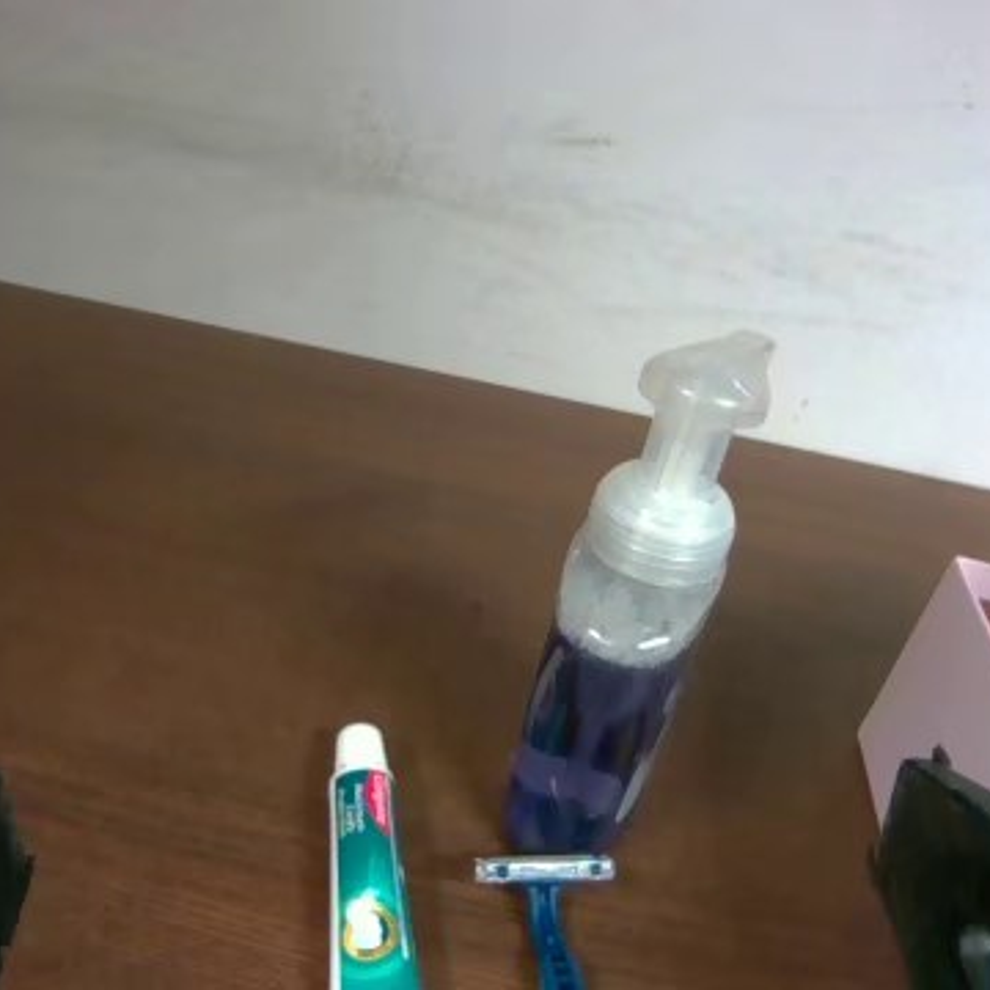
Can you tell me how I should move the hand, sideways, vertically and forward or back, to get to the toothpaste tube (mm)? Roughly is fine.
Answer: You'd move 23 millimeters left, 145 millimeters down and 106 millimeters forward.
How close are the fingertips to the blue-handled razor, distance-wise (mm)? Roughly is fine.
Answer: The blue-handled razor is 212 millimeters away.
